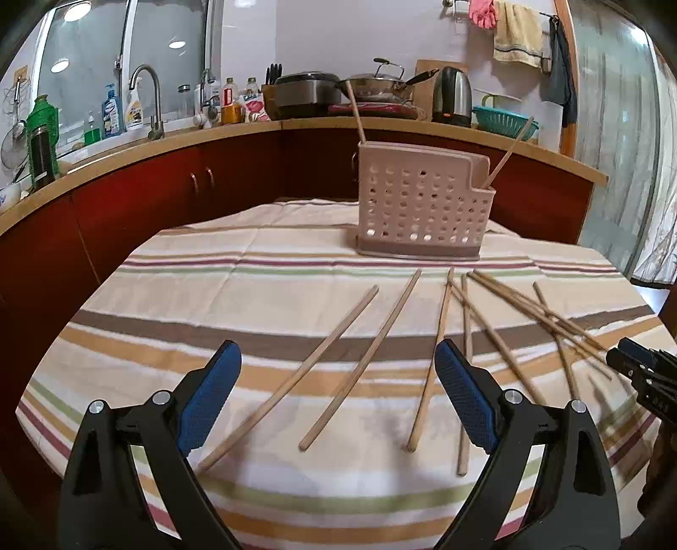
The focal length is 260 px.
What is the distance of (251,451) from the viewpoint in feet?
0.452

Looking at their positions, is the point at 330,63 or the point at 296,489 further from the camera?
the point at 330,63

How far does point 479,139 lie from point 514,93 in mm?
655

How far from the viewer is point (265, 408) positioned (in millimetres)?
168

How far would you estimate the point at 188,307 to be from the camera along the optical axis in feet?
0.839

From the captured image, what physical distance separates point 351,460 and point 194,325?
0.647 ft

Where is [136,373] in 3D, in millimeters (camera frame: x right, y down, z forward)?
(-188, 93, 174)

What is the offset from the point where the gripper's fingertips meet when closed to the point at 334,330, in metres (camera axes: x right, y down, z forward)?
(-0.005, 0.018, 0.106)

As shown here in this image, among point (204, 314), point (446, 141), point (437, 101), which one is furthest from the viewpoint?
point (437, 101)

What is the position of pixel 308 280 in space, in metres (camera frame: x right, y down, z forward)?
(-0.036, 0.008, 0.302)

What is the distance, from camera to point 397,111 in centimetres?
80.4

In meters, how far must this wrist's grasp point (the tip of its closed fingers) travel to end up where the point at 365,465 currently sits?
0.089

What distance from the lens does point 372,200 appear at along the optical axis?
0.314 meters

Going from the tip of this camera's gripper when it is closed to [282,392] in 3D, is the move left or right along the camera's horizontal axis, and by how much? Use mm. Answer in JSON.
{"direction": "left", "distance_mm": 43}

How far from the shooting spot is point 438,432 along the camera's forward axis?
14.9 centimetres

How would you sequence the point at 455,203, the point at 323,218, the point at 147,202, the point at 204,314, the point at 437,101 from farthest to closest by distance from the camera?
the point at 437,101, the point at 147,202, the point at 323,218, the point at 455,203, the point at 204,314

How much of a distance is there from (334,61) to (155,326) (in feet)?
5.088

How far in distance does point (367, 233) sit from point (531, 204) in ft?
1.903

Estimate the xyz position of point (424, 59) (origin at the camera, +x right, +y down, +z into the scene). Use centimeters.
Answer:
(41.0, -103.3, 89.6)

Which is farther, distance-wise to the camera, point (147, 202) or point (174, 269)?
point (147, 202)

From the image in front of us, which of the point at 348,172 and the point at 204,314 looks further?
the point at 348,172

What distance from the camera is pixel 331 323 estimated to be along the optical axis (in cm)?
24.5

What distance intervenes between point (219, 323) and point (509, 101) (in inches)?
45.82

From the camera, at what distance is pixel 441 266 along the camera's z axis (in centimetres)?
32.7

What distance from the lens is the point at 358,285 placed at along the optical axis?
0.293 meters

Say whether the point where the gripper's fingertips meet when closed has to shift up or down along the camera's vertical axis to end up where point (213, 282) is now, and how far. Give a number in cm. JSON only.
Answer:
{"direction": "up", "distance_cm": 2.3}

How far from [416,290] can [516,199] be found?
566 millimetres
